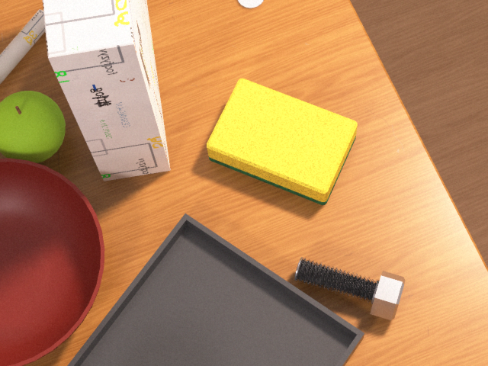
Depth estimate for the sponge located at 282,141, please. [inches] Just the number. 34
Checking: how far is the bolt located at 375,291 from my camera right now? [inches] Just the number. 32
When you look at this picture and think about how far things are from the camera, which would you say is nearer, the point at 394,64 or the point at 230,307? point at 230,307
